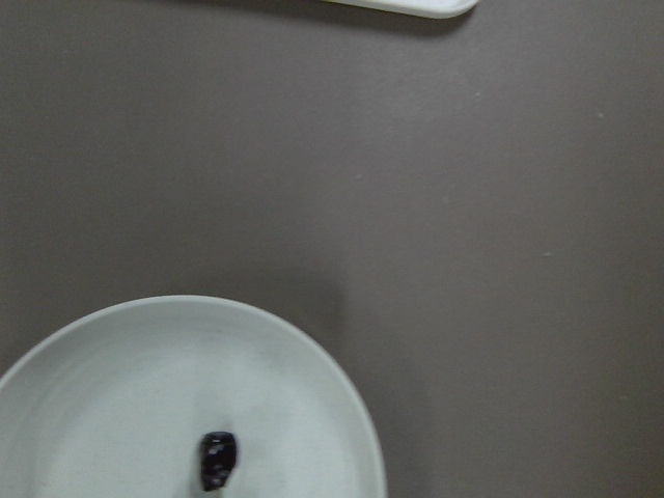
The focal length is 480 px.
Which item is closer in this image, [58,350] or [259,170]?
[58,350]

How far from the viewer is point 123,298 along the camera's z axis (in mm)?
250

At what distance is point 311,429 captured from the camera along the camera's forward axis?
244mm

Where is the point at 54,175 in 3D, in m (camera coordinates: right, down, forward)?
(-0.148, -0.038, 0.254)

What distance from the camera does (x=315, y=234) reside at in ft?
0.87

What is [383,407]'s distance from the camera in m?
0.26

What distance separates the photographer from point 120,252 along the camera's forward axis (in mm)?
252

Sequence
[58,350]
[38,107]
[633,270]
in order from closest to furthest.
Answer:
[58,350], [38,107], [633,270]

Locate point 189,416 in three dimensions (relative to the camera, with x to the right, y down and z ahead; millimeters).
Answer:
(-72, 85, 242)

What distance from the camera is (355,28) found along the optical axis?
0.926ft

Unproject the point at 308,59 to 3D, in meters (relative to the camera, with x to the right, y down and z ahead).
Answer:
(-0.014, -0.108, 0.277)

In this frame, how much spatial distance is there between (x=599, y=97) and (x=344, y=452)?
256mm

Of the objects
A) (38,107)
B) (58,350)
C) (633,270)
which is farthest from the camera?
(633,270)

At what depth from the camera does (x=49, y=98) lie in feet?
0.85

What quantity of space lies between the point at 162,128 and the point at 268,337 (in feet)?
0.42

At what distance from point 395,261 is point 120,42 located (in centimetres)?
19.6

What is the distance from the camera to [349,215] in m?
0.27

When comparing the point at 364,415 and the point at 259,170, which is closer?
the point at 364,415

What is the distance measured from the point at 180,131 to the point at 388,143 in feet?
0.38

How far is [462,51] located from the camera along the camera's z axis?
28.7 centimetres

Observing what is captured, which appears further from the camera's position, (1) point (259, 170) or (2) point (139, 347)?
(1) point (259, 170)

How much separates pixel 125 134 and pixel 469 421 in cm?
24.3

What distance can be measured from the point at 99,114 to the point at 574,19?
0.29 metres
